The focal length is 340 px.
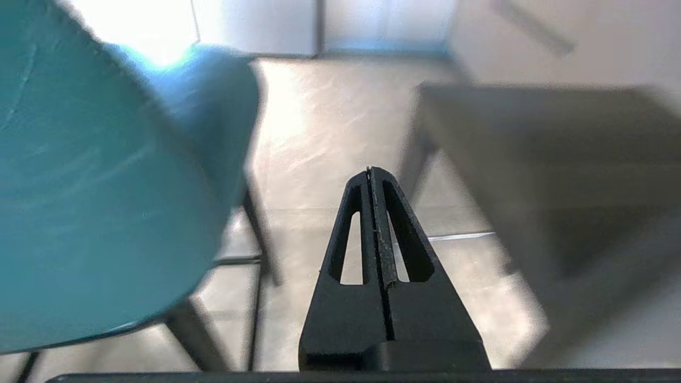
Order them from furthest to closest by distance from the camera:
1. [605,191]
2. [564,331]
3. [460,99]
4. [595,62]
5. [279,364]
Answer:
[595,62] → [279,364] → [460,99] → [605,191] → [564,331]

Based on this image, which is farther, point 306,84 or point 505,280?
point 306,84

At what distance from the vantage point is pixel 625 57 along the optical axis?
900 mm

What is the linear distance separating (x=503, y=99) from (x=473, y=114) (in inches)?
3.28

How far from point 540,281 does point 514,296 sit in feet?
2.591

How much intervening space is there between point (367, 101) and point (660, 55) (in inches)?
45.06

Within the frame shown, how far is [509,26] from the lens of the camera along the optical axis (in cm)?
138.5

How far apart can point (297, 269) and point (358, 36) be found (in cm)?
158.4

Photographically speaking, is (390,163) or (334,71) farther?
(334,71)

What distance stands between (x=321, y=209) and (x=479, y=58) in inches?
43.05

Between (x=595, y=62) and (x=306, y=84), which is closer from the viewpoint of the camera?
(x=595, y=62)

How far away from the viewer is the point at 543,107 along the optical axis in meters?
0.543

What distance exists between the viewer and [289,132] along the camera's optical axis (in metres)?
1.504

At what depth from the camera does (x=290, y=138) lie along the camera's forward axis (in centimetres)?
147.1

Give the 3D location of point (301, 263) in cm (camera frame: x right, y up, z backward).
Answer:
(-11.9, -21.0, -101.4)

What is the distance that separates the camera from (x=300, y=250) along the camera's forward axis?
3.432ft

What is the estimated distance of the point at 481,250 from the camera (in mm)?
1113

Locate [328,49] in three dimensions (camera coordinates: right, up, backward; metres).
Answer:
(-0.085, 0.874, -2.098)

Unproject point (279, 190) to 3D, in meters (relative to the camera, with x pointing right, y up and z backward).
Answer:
(-0.227, 0.006, -1.232)

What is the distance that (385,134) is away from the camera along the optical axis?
1557 millimetres

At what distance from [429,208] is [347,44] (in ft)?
4.282

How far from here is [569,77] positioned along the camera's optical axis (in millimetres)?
1090

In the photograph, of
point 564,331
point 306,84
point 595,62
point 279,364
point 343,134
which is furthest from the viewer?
point 306,84
